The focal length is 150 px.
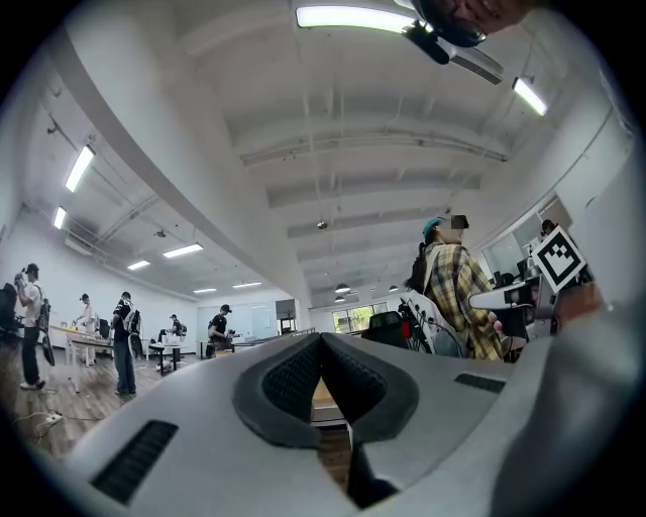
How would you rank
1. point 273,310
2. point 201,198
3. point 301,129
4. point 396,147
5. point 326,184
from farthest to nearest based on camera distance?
1. point 273,310
2. point 326,184
3. point 396,147
4. point 301,129
5. point 201,198

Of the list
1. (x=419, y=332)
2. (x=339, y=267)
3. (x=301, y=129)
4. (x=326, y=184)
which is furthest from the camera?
(x=339, y=267)

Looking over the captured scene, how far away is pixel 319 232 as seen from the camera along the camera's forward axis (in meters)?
4.31

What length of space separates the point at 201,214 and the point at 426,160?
382.2 cm

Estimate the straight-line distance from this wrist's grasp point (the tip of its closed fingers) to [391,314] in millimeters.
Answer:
1555

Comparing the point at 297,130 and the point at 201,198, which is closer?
the point at 201,198

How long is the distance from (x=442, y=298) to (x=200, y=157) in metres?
2.07

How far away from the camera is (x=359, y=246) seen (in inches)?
216.08

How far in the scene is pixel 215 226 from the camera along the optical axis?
4.368 feet

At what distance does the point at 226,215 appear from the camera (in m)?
1.53

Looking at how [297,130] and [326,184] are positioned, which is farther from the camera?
[326,184]

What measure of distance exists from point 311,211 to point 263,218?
1387 millimetres

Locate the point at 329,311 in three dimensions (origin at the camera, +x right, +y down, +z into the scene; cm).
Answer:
(43.2, 210.2, 596.6)

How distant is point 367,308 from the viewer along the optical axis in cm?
590.0

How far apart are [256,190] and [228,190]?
0.90 metres

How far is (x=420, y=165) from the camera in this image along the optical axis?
2.50 meters

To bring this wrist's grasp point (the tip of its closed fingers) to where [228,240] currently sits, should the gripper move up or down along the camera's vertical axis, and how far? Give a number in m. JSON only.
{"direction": "up", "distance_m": 0.271}

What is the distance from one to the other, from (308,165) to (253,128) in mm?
1076

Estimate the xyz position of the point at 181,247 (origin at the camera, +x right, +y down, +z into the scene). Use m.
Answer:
(-2.908, -0.252, 2.560)

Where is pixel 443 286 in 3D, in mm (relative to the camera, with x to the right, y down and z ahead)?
(517, 110, 522)

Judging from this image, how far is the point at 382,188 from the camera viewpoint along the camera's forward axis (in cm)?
294.9

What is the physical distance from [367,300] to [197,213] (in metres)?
6.10

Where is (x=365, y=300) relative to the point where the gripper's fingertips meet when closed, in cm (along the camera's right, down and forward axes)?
(191.3, 161.2, 584.0)

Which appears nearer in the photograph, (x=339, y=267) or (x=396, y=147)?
(x=396, y=147)

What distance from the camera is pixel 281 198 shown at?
297.3 cm

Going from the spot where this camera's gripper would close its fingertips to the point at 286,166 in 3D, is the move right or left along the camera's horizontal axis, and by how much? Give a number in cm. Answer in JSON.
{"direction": "left", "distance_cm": 56.3}

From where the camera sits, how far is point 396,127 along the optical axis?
5.359 feet
